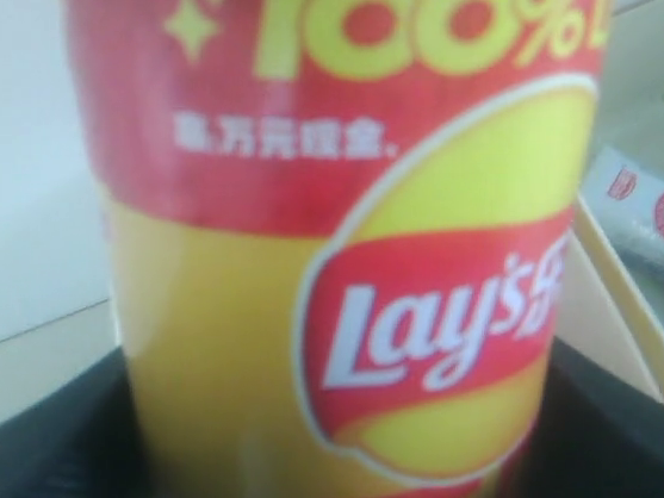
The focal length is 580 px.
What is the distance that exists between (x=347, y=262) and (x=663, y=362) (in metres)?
0.184

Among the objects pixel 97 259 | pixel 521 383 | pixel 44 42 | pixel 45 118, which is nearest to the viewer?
pixel 521 383

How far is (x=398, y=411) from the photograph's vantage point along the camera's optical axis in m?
0.070

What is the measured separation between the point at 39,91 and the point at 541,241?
0.255 m

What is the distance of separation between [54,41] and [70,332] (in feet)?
0.848

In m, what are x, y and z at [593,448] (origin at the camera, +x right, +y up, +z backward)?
(0.036, -0.027, -0.082)

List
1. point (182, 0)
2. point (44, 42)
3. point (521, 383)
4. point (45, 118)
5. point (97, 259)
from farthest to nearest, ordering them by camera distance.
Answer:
point (97, 259) → point (45, 118) → point (44, 42) → point (521, 383) → point (182, 0)

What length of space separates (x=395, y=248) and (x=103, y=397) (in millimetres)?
52

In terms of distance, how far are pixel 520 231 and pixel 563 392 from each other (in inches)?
1.31

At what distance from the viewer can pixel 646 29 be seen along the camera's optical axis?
332mm

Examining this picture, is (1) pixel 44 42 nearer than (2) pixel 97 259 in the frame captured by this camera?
Yes

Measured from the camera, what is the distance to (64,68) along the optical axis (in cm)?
25.5

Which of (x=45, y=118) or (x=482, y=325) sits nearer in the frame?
(x=482, y=325)

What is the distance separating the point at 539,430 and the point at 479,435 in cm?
2.3

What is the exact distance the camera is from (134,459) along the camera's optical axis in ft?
0.309

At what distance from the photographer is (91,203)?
340mm

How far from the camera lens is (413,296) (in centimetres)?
6.5

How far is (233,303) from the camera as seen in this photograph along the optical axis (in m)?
0.065

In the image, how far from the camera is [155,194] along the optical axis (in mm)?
64

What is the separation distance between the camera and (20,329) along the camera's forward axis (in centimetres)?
44.2

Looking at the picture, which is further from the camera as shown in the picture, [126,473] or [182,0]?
[126,473]

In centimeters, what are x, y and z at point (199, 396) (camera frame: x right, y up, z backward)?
(-1.6, -1.8, -7.3)

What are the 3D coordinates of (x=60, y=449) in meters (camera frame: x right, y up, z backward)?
(-0.034, -0.025, -0.075)
